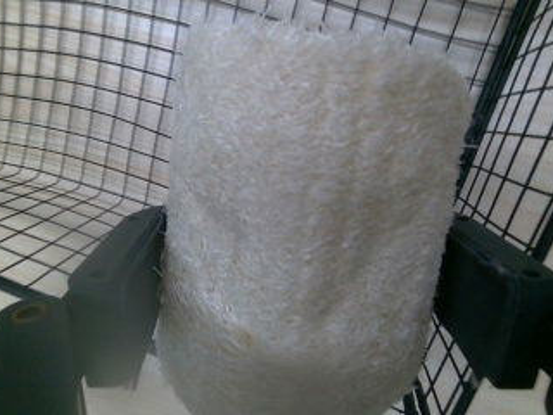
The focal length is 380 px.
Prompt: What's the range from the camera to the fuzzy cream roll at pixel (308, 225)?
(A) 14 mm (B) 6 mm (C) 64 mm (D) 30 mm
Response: C

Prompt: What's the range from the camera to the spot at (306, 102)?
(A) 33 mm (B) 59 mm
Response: B

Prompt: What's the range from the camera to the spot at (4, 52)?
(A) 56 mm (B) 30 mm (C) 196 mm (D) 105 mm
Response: C

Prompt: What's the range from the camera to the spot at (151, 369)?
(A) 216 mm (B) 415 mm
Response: A

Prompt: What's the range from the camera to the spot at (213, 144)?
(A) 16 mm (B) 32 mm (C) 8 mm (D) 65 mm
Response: D

